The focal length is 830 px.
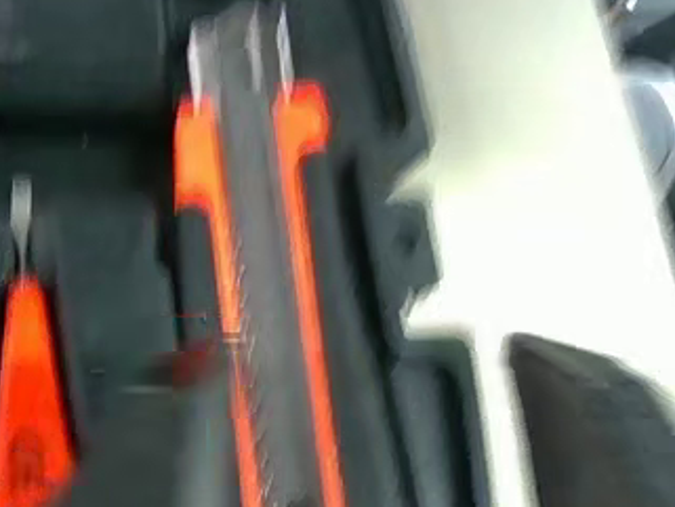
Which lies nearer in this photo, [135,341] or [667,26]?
[135,341]

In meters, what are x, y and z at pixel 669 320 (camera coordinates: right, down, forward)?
(0.081, 0.017, 0.204)

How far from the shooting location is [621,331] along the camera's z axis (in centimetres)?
19.8

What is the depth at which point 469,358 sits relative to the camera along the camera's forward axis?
0.154 meters

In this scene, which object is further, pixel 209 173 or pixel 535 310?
pixel 535 310

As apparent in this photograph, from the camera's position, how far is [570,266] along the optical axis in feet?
0.658

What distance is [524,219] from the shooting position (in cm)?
20.1

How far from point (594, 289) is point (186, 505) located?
6.00 inches

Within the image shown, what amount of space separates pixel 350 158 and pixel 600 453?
0.099 m

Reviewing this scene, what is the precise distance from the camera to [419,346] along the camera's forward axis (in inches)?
5.99

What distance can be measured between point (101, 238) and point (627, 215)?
5.22 inches

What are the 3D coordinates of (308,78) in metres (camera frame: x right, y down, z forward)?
(-0.006, -0.035, 0.171)

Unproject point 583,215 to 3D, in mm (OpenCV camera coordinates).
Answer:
(60, -9, 208)

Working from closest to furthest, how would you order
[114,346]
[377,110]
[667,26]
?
[114,346]
[377,110]
[667,26]

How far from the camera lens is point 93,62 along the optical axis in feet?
0.522

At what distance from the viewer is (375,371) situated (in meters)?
0.149

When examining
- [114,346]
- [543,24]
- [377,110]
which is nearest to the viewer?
[114,346]

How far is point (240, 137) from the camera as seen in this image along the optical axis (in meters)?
0.157

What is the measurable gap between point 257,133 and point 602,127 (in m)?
0.105

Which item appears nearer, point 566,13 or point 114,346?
point 114,346

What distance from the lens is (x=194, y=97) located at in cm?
16.2

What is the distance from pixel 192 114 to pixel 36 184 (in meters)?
0.032

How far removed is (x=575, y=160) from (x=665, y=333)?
48mm
